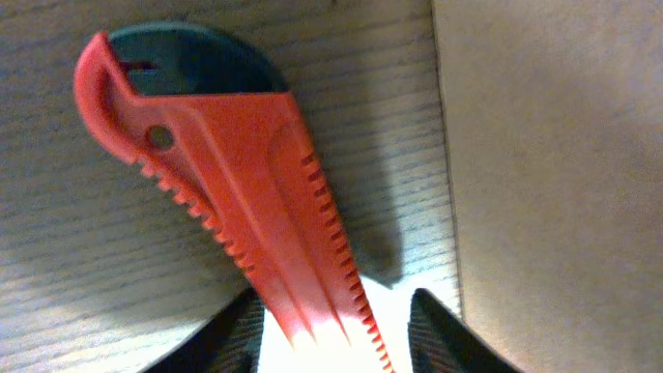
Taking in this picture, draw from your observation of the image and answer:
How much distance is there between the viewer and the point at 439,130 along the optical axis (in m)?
0.09

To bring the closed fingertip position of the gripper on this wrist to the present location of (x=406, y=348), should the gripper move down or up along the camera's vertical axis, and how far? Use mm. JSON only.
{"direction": "down", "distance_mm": 21}

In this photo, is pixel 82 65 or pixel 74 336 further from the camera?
pixel 74 336

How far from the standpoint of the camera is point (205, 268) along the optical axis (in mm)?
90

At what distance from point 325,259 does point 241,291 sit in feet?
0.09

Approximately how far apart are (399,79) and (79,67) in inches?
2.67

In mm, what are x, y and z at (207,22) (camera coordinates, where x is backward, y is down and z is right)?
(-72, -36, -27)

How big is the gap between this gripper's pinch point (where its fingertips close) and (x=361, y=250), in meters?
0.02

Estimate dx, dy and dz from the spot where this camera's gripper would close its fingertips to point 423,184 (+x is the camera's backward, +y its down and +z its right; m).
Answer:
(0.000, -0.034, 0.026)

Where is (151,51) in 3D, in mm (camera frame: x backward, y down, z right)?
(-67, -27, -37)

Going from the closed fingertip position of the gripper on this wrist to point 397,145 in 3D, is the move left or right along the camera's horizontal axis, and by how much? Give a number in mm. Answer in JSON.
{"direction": "right", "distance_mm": 18}

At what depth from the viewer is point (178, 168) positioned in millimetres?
68

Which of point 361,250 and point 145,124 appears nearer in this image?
point 145,124

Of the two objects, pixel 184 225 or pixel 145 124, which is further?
pixel 184 225

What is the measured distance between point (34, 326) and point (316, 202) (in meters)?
0.08

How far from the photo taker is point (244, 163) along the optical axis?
0.218 ft

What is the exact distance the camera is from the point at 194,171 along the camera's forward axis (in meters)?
0.07

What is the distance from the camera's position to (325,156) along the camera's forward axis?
0.09 metres

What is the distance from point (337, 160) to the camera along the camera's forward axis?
0.289 feet

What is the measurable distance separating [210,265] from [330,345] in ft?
0.13

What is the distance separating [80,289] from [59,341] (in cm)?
1.7

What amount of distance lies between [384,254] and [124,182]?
0.07m

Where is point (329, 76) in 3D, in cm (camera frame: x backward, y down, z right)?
(-8.1, -2.7, -0.1)

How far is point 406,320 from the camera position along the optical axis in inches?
4.29

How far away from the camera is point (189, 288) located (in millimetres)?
91
